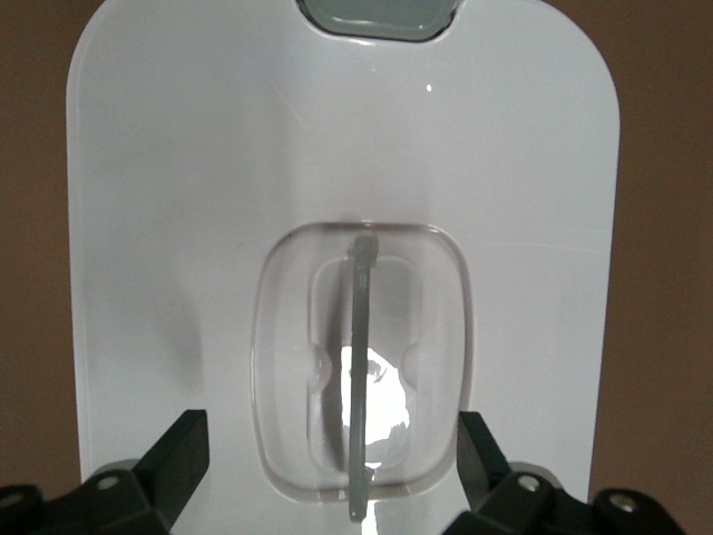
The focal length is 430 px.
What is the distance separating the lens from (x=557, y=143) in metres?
0.186

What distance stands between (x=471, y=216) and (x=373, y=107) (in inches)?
2.39

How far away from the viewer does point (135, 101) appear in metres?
0.159

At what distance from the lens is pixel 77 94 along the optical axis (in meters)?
0.156

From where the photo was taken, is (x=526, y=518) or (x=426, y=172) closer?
(x=526, y=518)

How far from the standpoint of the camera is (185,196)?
6.52 inches

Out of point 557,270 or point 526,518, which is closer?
point 526,518

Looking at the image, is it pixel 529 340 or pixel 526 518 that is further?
pixel 529 340

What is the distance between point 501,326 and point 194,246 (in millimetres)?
135

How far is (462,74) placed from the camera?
0.574 feet

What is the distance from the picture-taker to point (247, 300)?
174 mm

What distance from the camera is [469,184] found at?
7.17 inches

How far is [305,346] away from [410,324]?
1.79 inches

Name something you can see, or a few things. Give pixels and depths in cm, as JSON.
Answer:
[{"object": "recessed handle", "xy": [363, 380], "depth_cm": 18.5}]

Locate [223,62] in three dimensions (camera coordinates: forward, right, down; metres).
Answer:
(0.161, -0.051, -0.079)

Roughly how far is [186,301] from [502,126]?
14.8cm

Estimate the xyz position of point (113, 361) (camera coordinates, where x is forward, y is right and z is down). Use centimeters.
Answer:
(16.9, -9.7, 3.5)

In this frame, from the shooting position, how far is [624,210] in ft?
0.657
